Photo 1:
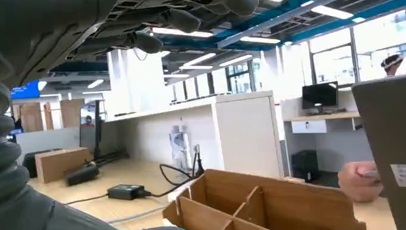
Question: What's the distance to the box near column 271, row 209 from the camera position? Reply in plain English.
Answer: I'd estimate 11.4 inches.

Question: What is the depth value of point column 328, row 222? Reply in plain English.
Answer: I'd say 9.6 inches.

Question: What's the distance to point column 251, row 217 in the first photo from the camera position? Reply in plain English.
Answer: Approximately 11.1 inches.

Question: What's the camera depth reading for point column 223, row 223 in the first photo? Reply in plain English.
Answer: About 11.0 inches.

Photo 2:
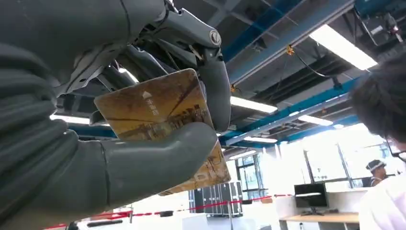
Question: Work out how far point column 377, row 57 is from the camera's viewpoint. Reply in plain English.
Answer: Roughly 108.8 inches from the viewpoint.

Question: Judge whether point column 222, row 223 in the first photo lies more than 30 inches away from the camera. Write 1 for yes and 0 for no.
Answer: 0

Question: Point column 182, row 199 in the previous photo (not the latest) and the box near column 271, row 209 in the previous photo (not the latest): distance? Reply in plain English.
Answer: That's roughly 4.5 inches.

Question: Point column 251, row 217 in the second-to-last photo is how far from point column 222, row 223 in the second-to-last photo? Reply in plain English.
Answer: Looks like 1.3 inches.

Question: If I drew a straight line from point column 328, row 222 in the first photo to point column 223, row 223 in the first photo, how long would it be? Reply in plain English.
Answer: ~4.1 inches

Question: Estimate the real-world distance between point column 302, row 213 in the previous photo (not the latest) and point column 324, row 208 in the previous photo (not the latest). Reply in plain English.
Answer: About 1.0 inches apart.

